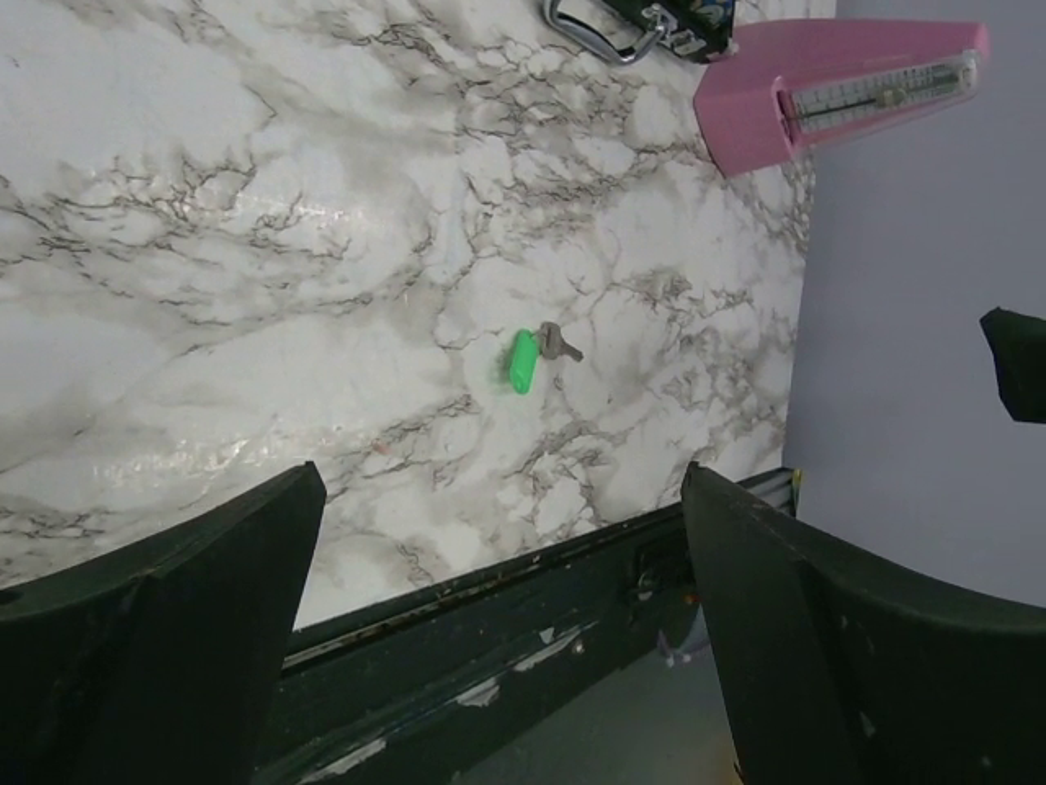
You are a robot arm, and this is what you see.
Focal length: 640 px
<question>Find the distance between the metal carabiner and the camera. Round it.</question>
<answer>Approx. 0.44 meters.</answer>
